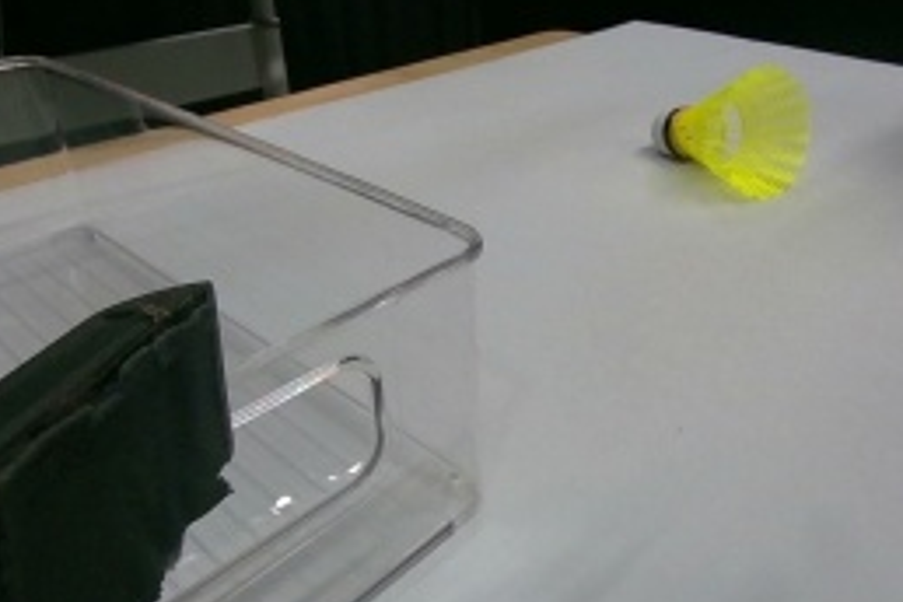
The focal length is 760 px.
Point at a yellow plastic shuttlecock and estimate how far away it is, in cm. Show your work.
Location: (743, 131)
Endpoints: (717, 91), (770, 193)
Size in pixels = √((770 - 717)² + (193 - 91)²) = 115 px
Real size ≈ 5.8 cm
Depth = focal length · real size / size in pixels = 760 · 5.8 / 115 = 38.3 cm
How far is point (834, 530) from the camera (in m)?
0.200
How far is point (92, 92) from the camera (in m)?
0.285
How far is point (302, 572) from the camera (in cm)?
17.8
